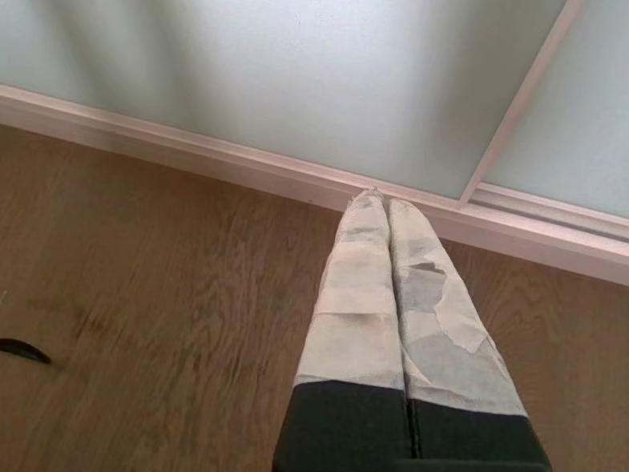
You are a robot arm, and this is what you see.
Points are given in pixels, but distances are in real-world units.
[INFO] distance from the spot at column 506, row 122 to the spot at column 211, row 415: 515 millimeters.
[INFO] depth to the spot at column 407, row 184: 719 millimeters.
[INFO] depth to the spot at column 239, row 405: 682 millimeters.
